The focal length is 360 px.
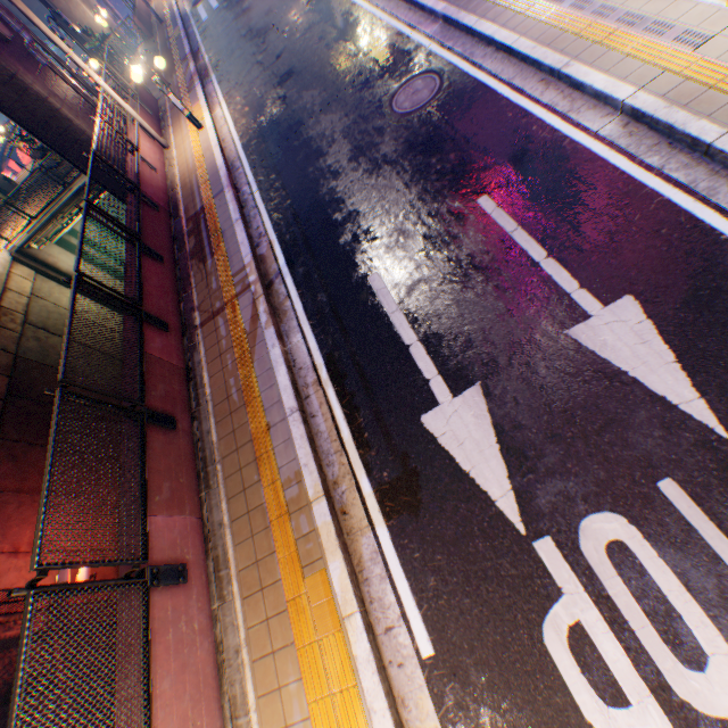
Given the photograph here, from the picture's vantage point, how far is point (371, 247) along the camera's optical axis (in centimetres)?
657

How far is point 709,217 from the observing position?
419cm

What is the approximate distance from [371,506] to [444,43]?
31.2ft

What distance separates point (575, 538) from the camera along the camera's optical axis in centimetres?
365

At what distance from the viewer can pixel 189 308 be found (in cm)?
816

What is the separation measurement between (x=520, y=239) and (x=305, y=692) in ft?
20.6

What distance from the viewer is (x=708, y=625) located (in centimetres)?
303

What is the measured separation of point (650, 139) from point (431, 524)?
580cm

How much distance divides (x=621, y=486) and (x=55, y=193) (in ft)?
78.0

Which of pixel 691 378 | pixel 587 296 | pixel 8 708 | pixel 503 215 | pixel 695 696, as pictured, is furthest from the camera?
pixel 8 708

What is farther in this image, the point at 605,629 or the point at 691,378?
the point at 691,378

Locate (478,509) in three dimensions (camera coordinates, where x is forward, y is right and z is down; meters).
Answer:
(4.15, 1.30, 1.65)

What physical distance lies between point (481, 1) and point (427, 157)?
3.90 metres

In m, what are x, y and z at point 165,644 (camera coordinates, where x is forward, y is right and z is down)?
(4.23, -2.31, 3.26)

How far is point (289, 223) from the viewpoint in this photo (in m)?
8.05

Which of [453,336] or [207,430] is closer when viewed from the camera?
[453,336]

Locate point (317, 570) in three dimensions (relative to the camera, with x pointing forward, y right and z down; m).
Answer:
(4.53, -0.57, 2.57)

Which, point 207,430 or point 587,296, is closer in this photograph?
point 587,296

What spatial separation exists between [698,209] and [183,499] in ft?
25.7

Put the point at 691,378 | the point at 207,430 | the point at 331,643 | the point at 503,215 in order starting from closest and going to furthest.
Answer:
the point at 691,378 < the point at 331,643 < the point at 503,215 < the point at 207,430

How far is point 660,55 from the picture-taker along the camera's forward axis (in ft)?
16.6

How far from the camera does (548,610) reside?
353 cm

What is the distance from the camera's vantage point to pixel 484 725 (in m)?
3.43
